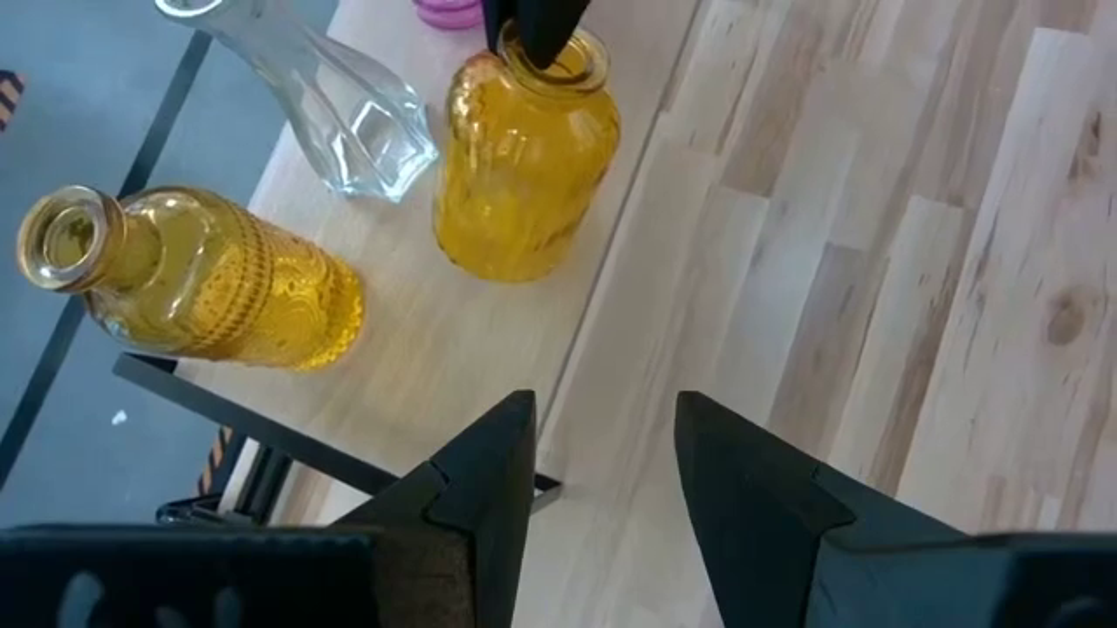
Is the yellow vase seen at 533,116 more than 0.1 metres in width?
no
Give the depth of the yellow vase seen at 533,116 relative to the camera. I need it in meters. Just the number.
0.178
